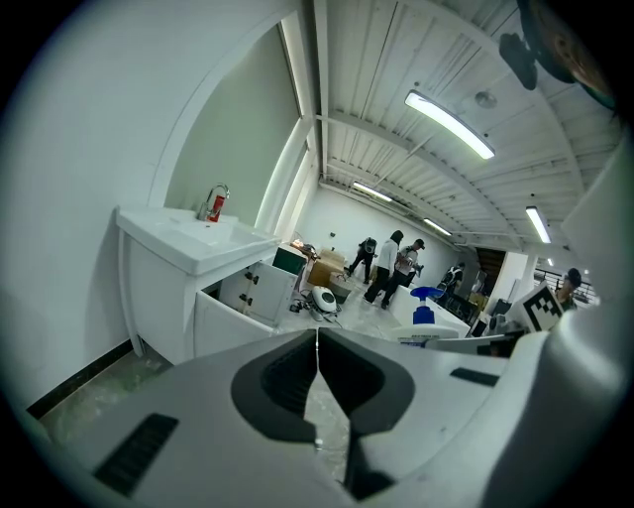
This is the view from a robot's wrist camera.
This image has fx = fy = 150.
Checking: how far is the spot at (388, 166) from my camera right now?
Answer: 9.2 feet
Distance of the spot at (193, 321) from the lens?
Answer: 1.3 feet
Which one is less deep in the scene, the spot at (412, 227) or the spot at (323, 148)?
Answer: The spot at (323, 148)
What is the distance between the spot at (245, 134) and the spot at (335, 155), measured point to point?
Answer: 9.6 feet
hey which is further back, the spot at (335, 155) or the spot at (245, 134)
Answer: The spot at (335, 155)
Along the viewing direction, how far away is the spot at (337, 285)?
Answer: 7.5 feet
